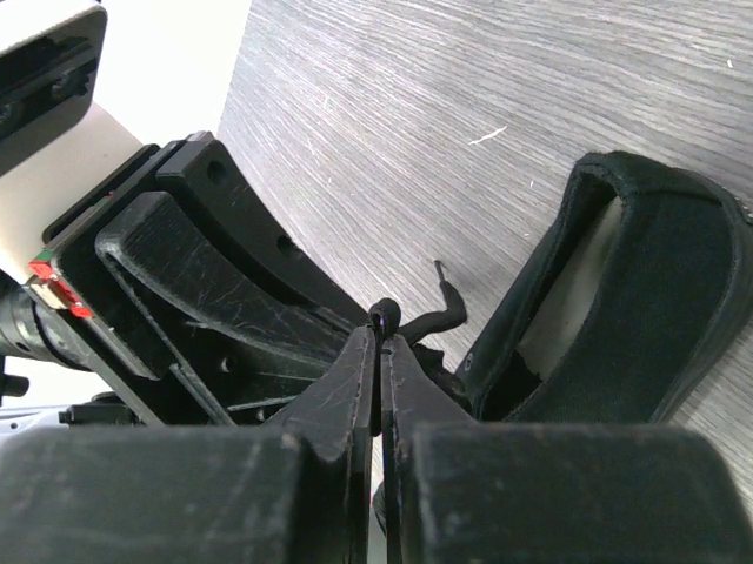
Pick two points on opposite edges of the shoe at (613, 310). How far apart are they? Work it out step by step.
Actual size: about 6.7 cm
Opposite edges: (527, 261), (711, 367)
Apparent size = sqrt((711 - 527)^2 + (367 - 261)^2) = 212 px
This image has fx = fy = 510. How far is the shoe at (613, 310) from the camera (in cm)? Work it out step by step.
Distance = focal length * actual size / apparent size = 510 * 6.7 / 212 = 16.1 cm
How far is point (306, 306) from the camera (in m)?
0.165
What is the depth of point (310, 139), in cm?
42.3
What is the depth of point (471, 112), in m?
0.277
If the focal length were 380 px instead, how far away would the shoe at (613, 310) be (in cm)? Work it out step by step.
Distance = focal length * actual size / apparent size = 380 * 6.7 / 212 = 12.0 cm
